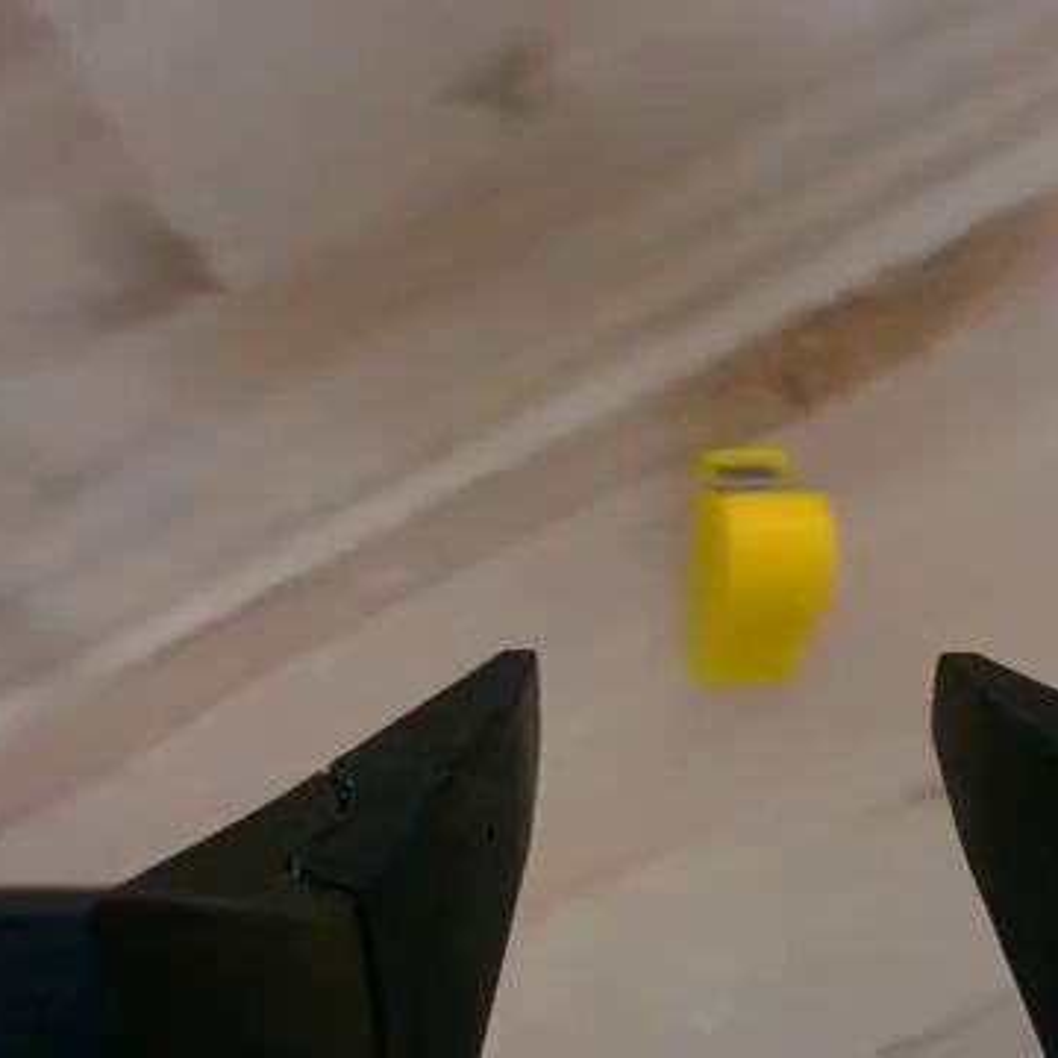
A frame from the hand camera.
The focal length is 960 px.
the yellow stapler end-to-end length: 40 mm
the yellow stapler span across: 22 mm
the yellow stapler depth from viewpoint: 145 mm
